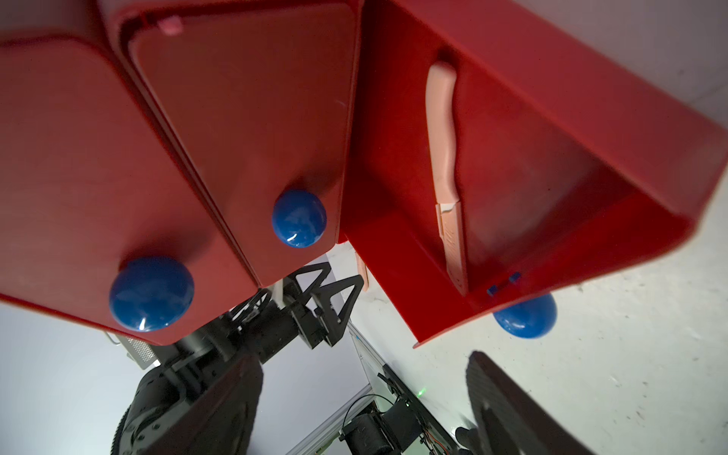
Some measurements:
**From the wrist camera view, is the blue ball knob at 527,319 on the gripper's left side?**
No.

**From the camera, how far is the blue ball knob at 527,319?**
12.9 cm.

